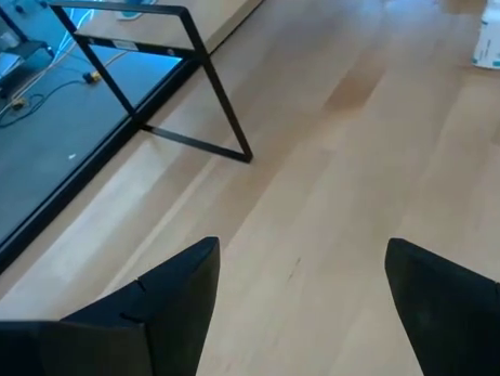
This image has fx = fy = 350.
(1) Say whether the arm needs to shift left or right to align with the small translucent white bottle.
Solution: right
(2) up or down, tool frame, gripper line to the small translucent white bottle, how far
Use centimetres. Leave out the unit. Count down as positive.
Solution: -10.6
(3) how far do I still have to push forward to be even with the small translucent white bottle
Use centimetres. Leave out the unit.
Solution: 30.2
